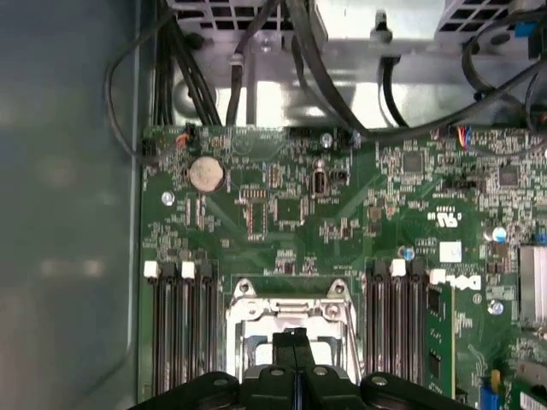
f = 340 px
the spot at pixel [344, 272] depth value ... 0.200 m
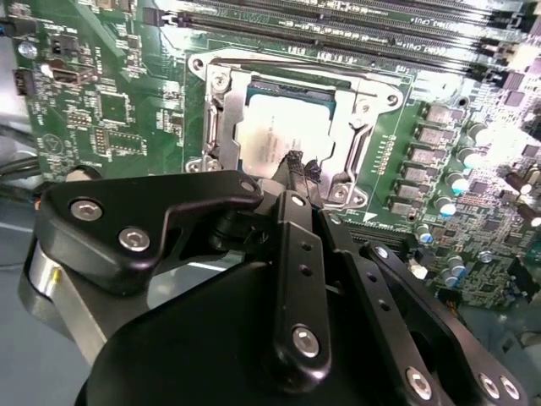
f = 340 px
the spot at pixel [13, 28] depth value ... 0.152 m
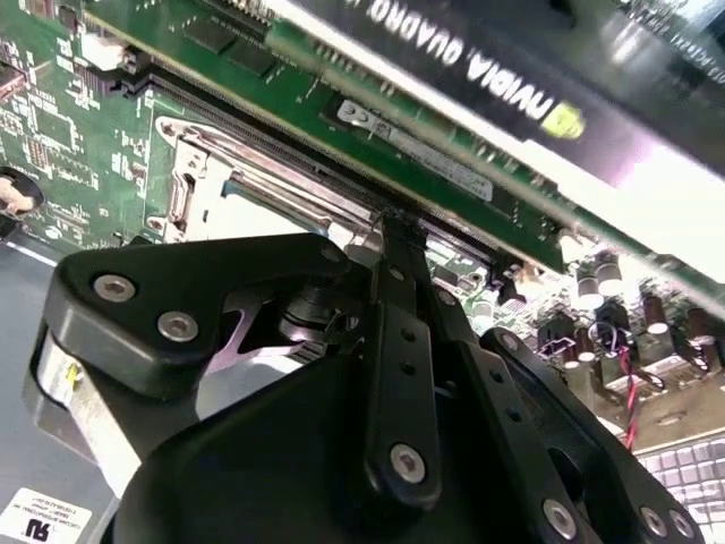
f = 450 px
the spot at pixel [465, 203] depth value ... 0.119 m
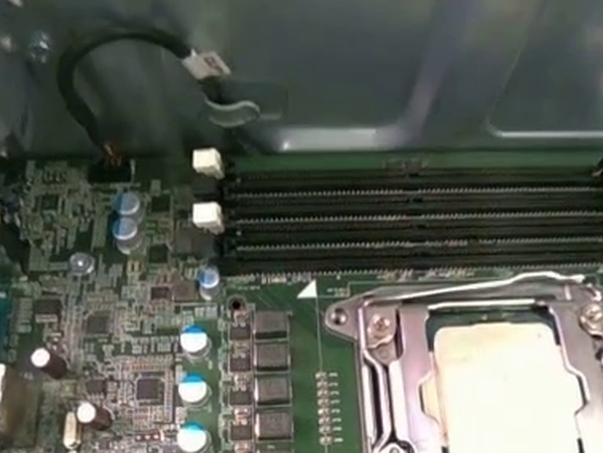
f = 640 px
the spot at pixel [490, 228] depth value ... 0.215 m
